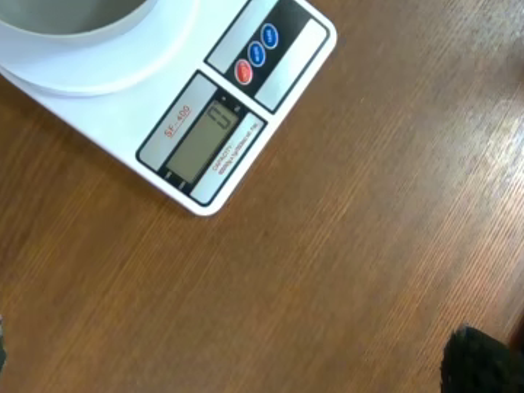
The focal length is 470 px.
Relative to the end effector, the scale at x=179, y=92 falls on the left.
Distance from the claw tips to the display is estimated at 214 millimetres.
Looking through the camera, the scale is about 293 millimetres away.
